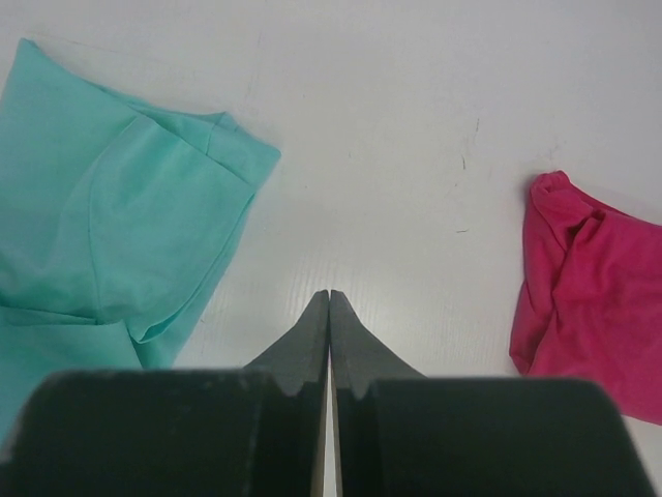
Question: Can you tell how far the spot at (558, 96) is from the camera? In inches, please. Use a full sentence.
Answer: Relative to the camera, the spot at (558, 96) sits at a depth of 16.8 in.

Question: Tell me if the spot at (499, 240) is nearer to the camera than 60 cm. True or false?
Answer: true

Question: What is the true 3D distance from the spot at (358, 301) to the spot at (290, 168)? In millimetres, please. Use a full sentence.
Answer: The straight-line distance between the spot at (358, 301) and the spot at (290, 168) is 138 mm.

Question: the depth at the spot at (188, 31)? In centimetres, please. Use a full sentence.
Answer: Looking through the camera, the spot at (188, 31) is about 35.8 cm away.

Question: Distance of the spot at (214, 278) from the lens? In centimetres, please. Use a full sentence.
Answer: The estimated depth of the spot at (214, 278) from the camera is 35.7 cm.

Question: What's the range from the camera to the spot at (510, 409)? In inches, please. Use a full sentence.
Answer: The camera sees the spot at (510, 409) at a depth of 1.2 in.

